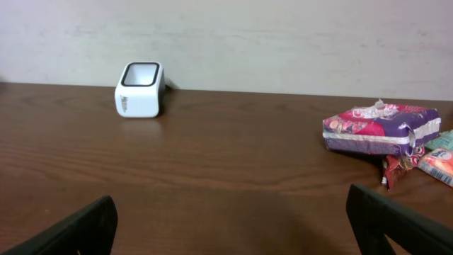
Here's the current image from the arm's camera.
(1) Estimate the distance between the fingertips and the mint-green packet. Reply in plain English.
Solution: I'd put it at 43.9 centimeters.
